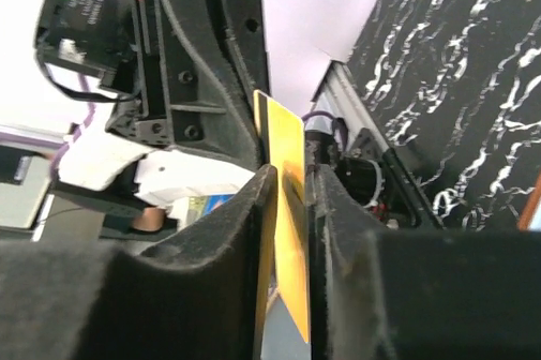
How far must the end effector move forward until its tips are level with the yellow credit card at 279,126?

1.2 centimetres

sideways move needed to align with the yellow credit card at 279,126?

0.4 centimetres left

